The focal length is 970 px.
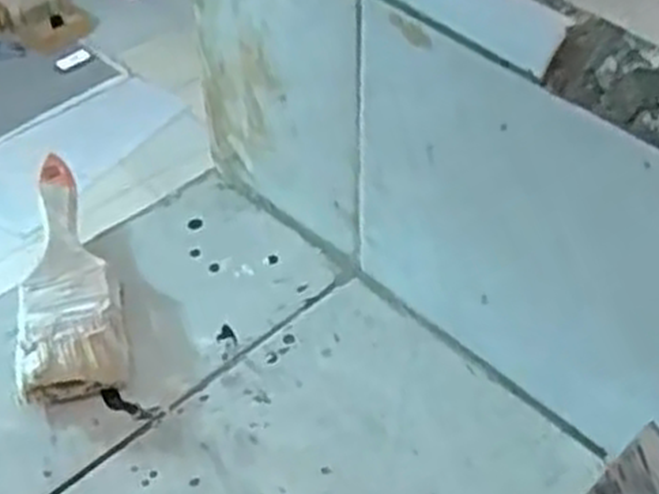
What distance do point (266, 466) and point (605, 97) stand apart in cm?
22.7

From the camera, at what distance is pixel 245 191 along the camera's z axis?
22.91 inches

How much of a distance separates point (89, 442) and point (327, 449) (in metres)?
0.114

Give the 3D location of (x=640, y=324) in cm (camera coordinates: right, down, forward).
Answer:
(12.4, 3.1, 38.3)

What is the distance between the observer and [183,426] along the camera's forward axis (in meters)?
0.463

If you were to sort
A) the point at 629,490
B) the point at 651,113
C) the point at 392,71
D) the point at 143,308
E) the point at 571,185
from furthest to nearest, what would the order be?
the point at 143,308 > the point at 392,71 > the point at 571,185 > the point at 651,113 > the point at 629,490

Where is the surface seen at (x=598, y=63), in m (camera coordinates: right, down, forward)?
(0.095, -0.065, 0.342)

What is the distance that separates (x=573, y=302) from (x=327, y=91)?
158 mm

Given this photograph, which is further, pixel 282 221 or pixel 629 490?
pixel 282 221

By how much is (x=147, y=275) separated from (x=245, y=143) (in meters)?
0.093

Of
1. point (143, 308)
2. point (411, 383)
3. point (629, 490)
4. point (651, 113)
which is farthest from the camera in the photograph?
point (143, 308)

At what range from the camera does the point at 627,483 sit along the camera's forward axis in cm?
27.2

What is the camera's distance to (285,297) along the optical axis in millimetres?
519

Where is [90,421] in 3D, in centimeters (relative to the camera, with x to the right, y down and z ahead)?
(-11.5, 8.4, 47.2)

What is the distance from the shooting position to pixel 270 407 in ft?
1.551

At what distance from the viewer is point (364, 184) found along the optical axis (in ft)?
1.596

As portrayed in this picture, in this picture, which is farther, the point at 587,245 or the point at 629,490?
the point at 587,245

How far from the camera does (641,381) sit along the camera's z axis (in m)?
0.396

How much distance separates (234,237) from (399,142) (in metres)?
0.145

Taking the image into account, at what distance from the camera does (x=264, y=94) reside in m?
0.508

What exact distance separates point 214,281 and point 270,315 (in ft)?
0.137

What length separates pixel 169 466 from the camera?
451 mm

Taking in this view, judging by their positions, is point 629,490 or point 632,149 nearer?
point 629,490
